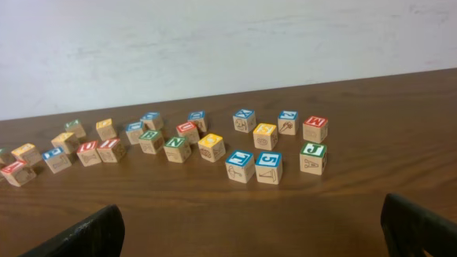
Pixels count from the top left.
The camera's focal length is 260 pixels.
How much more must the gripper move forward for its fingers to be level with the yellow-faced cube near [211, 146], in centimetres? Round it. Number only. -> 27
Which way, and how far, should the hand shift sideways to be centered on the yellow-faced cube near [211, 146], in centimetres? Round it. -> left: 5
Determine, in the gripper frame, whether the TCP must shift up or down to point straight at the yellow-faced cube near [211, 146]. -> down
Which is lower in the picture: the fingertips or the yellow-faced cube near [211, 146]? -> the fingertips
